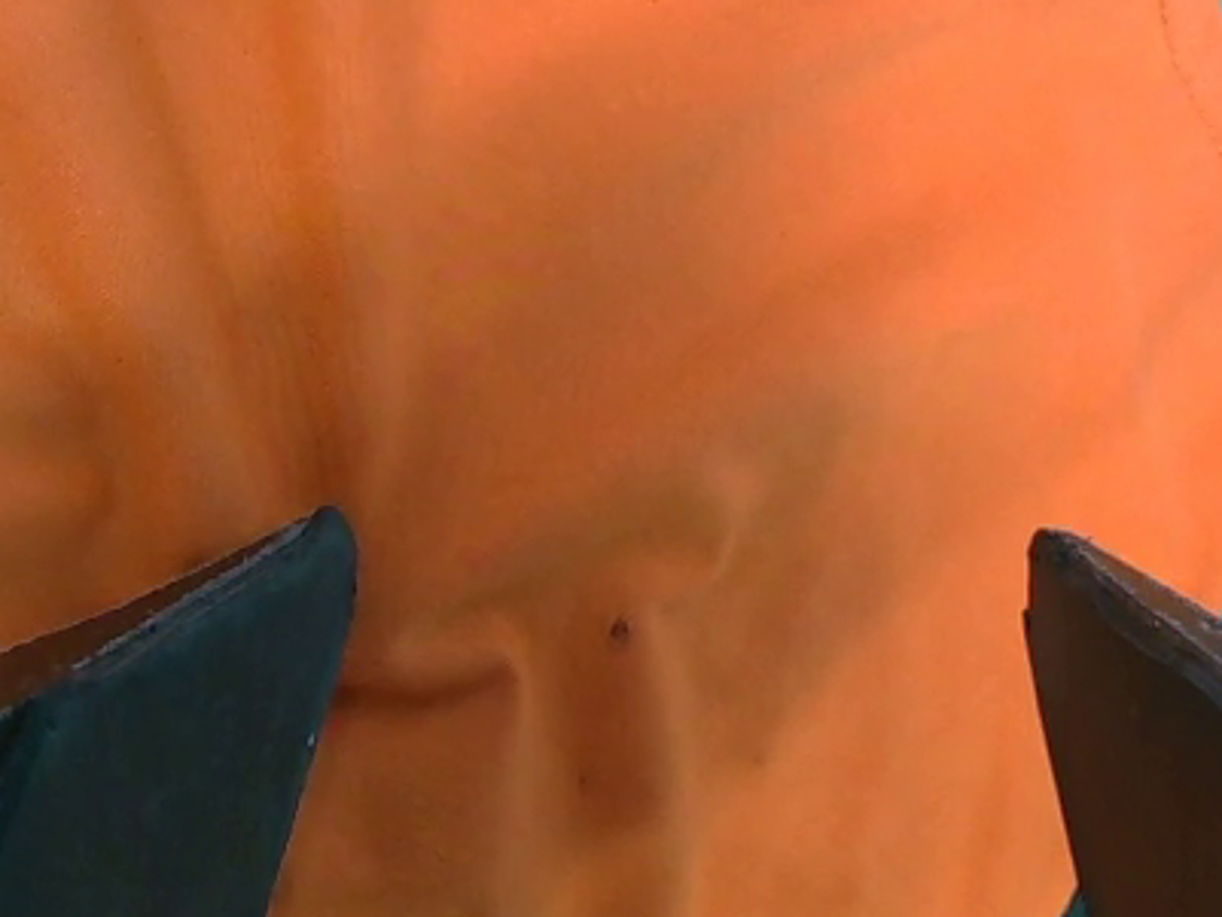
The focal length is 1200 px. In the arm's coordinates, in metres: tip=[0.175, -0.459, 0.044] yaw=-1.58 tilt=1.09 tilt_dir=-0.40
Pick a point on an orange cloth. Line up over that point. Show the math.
Orange cloth: at (632, 135)
Where the gripper would land: (571, 544)
Gap right in the image: about 0.007 m
Gap up in the image: about 0.061 m
Image right, in the arm's axes = (cos(yaw), sin(yaw)) = (cos(-1.58), sin(-1.58)) = (-0.009, -1.000)
Image up, in the arm's axes = (-sin(yaw), cos(yaw)) = (1.000, -0.009)
Move = gap right * image right + gap up * image up = 0.007 * (-0.009, -1.000) + 0.061 * (1.000, -0.009) = (0.061, -0.008) m
Goal = tip + move = (0.175, -0.459) + (0.061, -0.008) = (0.236, -0.467) m
Length of the move = sqrt(0.061^2 + (-0.008)^2) = 0.062 m
Already lined up (within 0.02 m)? 0.062 >= 0.02, so no
